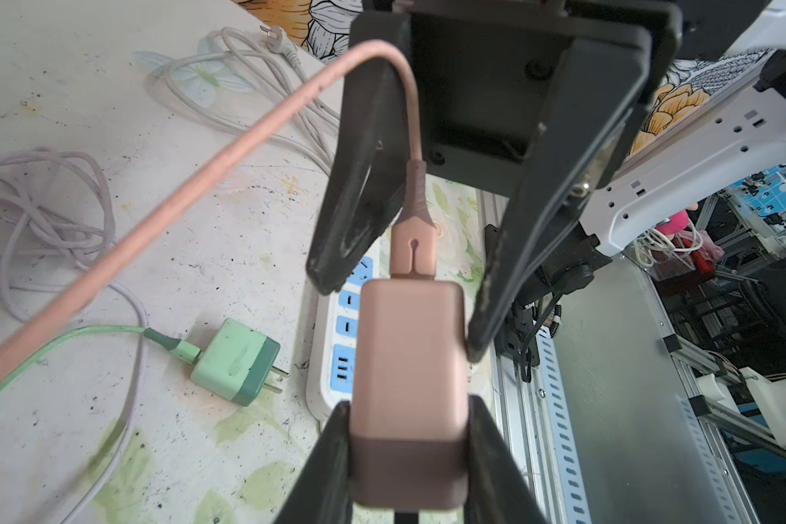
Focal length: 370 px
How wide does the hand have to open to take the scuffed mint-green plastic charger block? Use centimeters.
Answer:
4.4 centimetres.
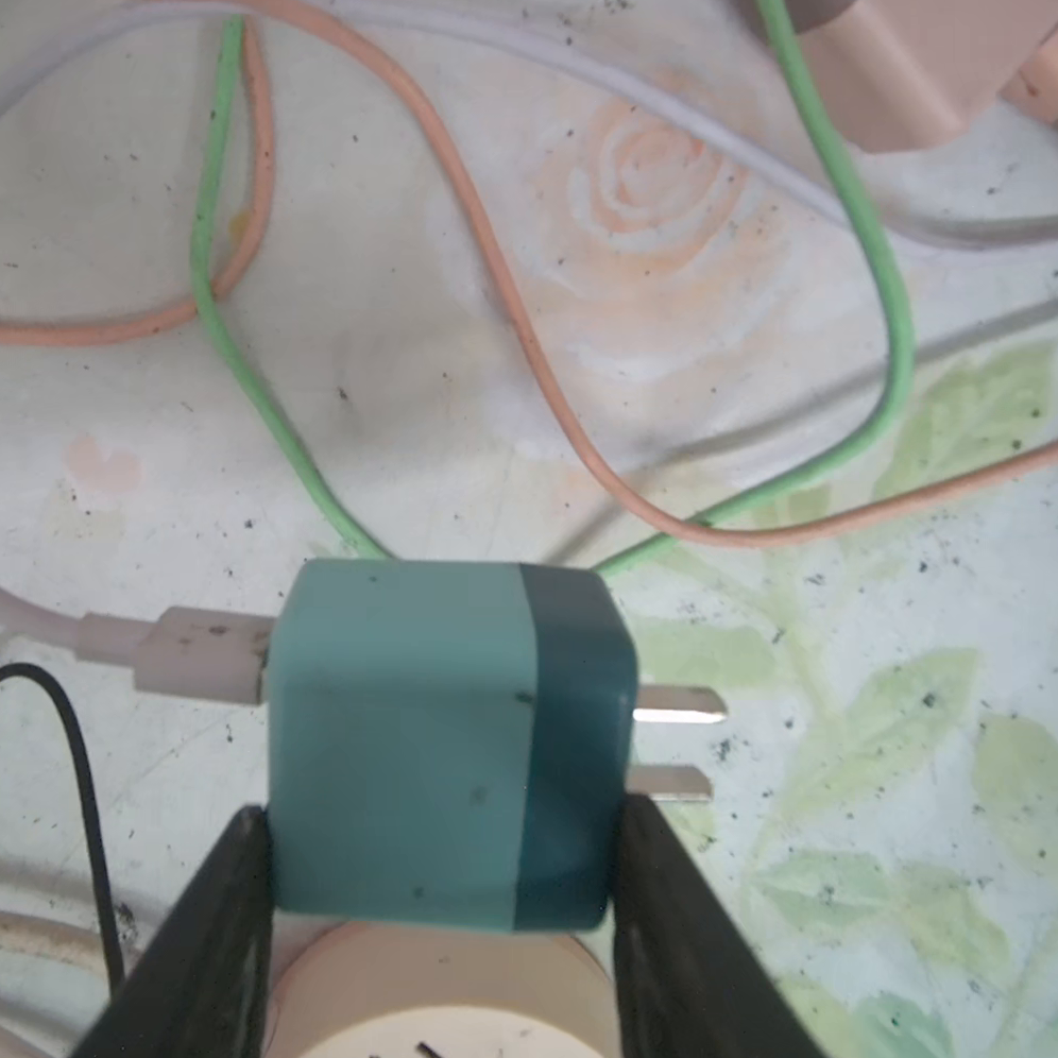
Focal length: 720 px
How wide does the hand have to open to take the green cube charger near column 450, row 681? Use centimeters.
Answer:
4.3 centimetres.
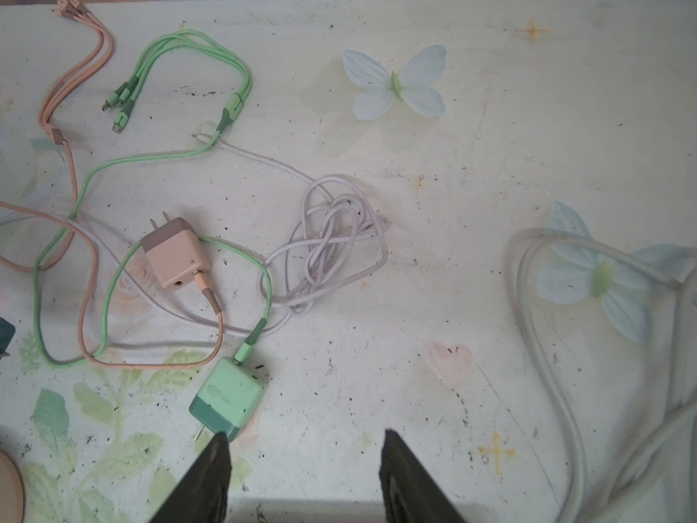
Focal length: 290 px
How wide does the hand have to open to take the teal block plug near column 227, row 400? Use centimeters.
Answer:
4.2 centimetres.
